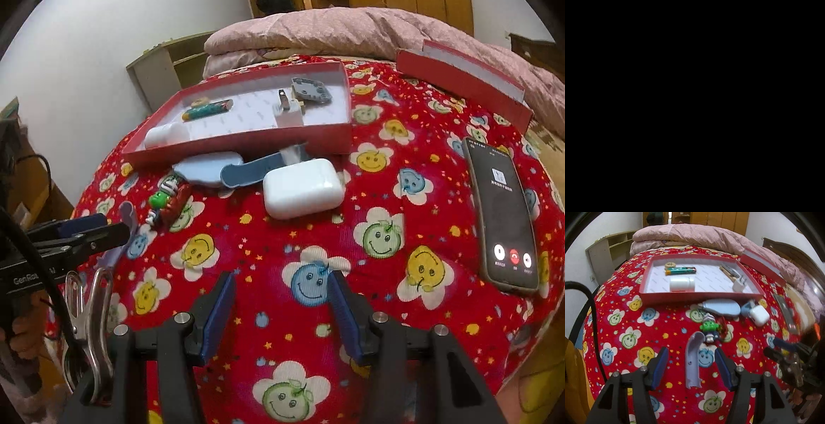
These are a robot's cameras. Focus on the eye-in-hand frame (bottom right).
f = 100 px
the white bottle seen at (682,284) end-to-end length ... 42mm.
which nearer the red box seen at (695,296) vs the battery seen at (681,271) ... The red box.
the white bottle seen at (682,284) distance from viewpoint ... 156mm.
